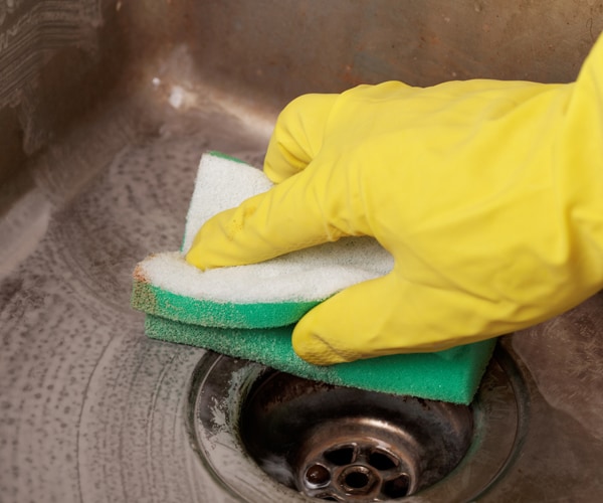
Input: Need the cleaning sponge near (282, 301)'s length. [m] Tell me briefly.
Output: Best guess, 0.113m.
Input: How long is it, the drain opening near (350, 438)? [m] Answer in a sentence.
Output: It's 0.078m long.
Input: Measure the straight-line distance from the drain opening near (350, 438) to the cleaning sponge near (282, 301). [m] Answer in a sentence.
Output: I get 0.070m.
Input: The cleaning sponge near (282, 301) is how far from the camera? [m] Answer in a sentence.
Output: Its depth is about 0.412m.
